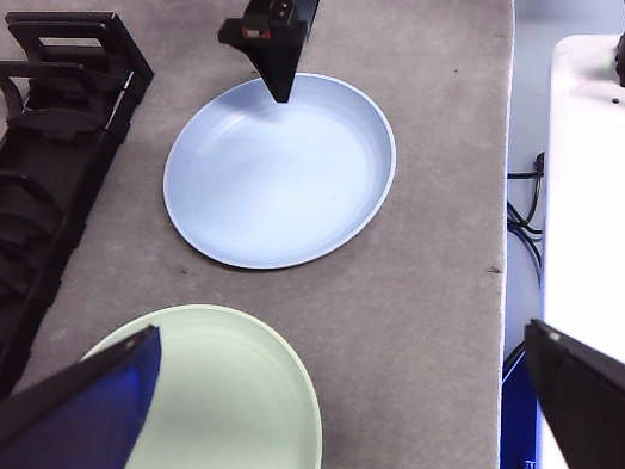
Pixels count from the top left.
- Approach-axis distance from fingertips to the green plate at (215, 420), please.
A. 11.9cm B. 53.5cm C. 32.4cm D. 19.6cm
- D
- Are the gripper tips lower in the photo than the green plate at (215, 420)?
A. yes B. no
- B
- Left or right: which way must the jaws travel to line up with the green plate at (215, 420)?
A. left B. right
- A
